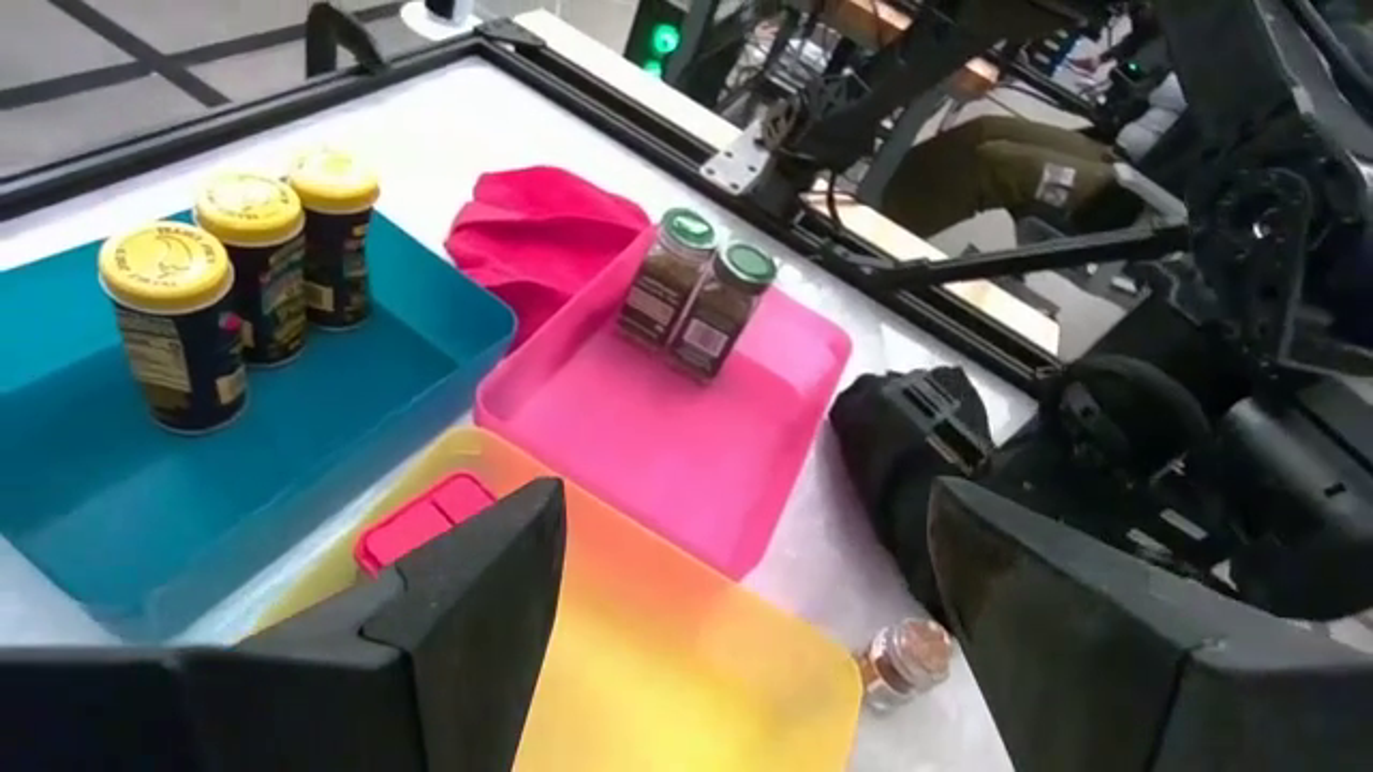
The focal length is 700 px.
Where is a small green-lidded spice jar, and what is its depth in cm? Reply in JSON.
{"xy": [741, 271], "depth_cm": 48.0}
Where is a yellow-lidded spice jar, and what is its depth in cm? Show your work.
Position in the image: (164, 264)
Endpoints: (125, 346), (232, 308)
Size in pixels = √((232 - 125)² + (346 - 308)²) = 114 px
Actual size ≈ 5.4 cm
Distance from the camera = focal length × actual size / size in pixels = 700 × 5.4 / 114 = 33.2 cm
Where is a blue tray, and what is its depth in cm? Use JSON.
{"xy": [151, 513], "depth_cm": 35.1}
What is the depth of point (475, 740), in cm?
7.2
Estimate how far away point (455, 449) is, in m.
0.369
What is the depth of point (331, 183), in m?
0.388
